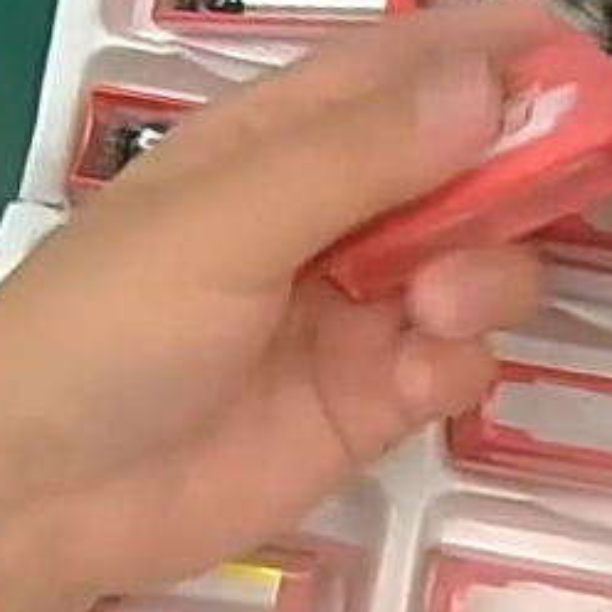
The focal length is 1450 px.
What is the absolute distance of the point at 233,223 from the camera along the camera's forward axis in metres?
0.255

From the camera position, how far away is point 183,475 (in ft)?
0.948

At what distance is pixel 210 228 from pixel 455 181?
4.4 centimetres

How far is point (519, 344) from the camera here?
1.236 feet

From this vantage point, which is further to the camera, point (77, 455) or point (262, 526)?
point (262, 526)

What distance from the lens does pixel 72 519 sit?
28.3 cm

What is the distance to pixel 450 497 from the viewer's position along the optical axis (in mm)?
365

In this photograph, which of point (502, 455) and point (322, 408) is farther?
point (502, 455)

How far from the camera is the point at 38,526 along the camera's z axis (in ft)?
0.923

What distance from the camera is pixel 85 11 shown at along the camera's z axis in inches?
15.40

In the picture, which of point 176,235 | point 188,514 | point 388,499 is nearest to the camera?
point 176,235

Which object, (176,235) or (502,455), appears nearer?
(176,235)

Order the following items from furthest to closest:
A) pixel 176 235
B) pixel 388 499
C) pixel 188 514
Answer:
pixel 388 499, pixel 188 514, pixel 176 235

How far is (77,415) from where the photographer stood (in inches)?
10.47

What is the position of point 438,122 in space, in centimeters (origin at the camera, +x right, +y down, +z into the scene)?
(2.3, -3.2, 24.8)

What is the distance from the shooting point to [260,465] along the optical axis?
29.9 cm

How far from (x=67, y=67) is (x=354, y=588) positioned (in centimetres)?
15.4

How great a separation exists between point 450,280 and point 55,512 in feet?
0.282

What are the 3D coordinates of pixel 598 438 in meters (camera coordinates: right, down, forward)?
(0.078, 0.035, 0.389)

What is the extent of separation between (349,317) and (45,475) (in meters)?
0.070

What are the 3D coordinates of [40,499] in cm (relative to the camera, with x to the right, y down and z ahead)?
(-4.9, 3.5, 27.6)

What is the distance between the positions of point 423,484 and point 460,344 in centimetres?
9.8

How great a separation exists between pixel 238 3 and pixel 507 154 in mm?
160
